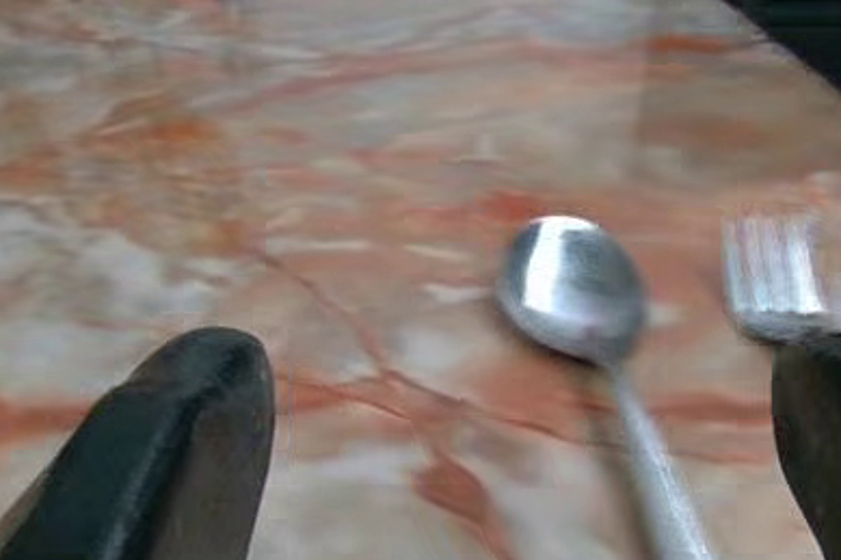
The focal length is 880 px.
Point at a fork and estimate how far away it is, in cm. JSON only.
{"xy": [770, 273], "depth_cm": 24.5}
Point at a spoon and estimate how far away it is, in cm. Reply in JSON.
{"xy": [653, 487], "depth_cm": 17.3}
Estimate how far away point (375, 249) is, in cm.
27.3
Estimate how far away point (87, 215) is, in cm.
30.5
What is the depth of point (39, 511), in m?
0.062
